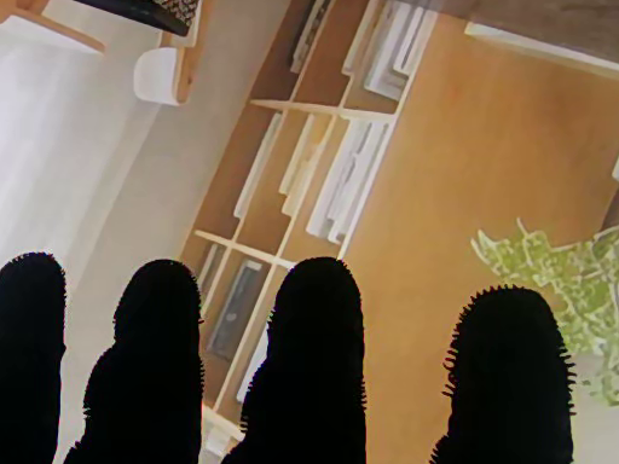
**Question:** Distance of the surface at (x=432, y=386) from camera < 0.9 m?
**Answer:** yes

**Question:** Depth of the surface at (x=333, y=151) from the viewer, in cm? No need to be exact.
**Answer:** 52 cm

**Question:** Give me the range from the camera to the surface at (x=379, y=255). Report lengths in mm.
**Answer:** 519 mm

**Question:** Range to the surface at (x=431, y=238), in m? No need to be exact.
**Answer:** 0.52 m

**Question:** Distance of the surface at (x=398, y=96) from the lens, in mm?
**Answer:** 531 mm

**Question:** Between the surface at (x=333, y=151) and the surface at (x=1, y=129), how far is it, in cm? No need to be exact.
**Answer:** 27 cm

